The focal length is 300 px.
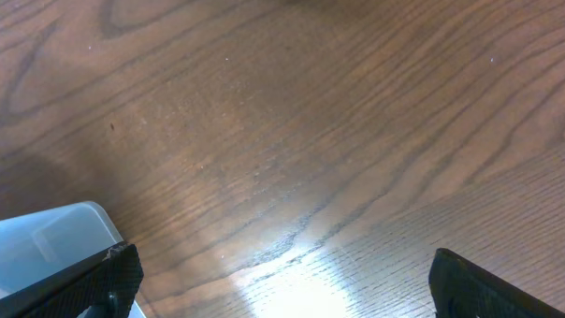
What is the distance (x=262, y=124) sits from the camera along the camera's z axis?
253 mm

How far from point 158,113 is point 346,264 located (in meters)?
0.207

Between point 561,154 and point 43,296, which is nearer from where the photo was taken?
point 43,296

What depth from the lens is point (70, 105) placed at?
270 mm

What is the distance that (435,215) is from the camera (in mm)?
246

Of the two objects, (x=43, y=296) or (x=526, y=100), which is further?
(x=526, y=100)

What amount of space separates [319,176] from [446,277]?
0.169m

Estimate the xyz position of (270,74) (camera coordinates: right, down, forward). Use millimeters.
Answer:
(-10, -69, 247)

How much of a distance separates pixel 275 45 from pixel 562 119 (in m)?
0.225

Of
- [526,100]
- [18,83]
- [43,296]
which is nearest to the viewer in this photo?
[43,296]

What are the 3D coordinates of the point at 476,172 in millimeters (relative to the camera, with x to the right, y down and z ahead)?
(153, 11, 238)

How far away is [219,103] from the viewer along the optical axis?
254mm

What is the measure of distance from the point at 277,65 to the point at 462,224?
19.7 cm

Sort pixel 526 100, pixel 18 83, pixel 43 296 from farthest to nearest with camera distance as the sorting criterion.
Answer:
pixel 18 83 → pixel 526 100 → pixel 43 296

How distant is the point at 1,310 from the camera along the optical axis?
6.0 centimetres

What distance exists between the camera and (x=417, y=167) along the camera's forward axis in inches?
9.56

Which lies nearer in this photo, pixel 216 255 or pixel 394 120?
pixel 394 120

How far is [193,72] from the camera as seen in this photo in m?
0.254

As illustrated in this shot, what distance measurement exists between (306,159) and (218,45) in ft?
0.389

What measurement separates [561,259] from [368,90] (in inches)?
8.01

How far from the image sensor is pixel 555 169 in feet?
0.760

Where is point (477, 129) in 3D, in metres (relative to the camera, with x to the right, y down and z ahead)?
(0.151, -0.023, 0.234)

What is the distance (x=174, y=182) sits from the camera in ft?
0.879
